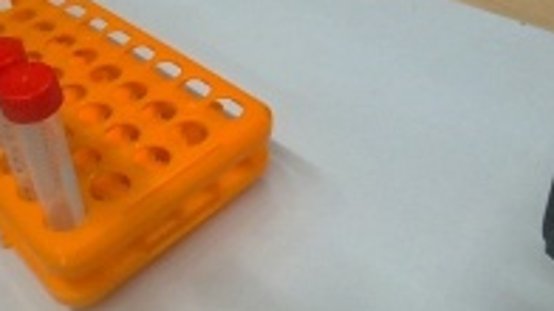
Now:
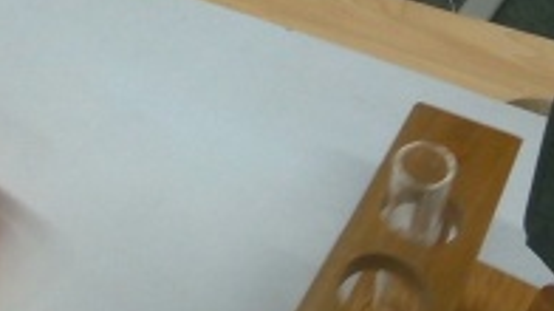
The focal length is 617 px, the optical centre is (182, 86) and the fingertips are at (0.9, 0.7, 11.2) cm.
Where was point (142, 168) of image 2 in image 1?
[398, 130]
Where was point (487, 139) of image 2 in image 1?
out of view
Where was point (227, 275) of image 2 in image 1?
[497, 228]
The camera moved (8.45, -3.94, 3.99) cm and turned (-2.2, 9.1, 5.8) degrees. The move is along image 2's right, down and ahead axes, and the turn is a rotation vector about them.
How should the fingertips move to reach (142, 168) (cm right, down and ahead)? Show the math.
Match in image 1: (398, 130)
Lens distortion: small
Corrected for the turn = (398, 130) rotated by (2.2, -9.1, -5.8) degrees = (295, 89)
Parallax in x = 295 - 142 = 153 px
Pixels from centre = 295 - 182 = 113 px
Depth = (focal length * move right - pixels from centre * move ahead) / parallax = (617 * 8.45 - 113 * 3.99) / 153 = (5213.65 - 450.87) / 153 = 4762.78 / 153 = 31.1 cm
Right of the camera = (x - centre x) * depth / focal length = (142 - 182) * 31.1 / 617 = -2.0 cm
Down from the camera = (y - centre y) * depth / focal length = (168 - 86) * 31.1 / 617 = 4.1 cm
Offset = (right, down, depth) - fingertips = (-2.0, 4.1, 31.1) - (0.9, 0.7, 11.2) = (-2.9, 3.4, 19.9) cm
Is that point where the fingertips would close? no
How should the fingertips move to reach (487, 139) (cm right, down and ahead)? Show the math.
Match in image 1: out of view, so can't triangulate
Depth by eye ~ 19.7 cm
Right of the camera = (x - centre x) * depth / focal length = (487 - 182) * 19.7 / 617 = 9.7 cm
Down from the camera = (y - centre y) * depth / focal length = (139 - 86) * 19.7 / 617 = 1.7 cm
Offset = (right, down, depth) - fingertips = (9.7, 1.7, 19.7) - (0.9, 0.7, 11.2) = (8.8, 1.0, 8.5) cm
Is that point where the fingertips would close? no
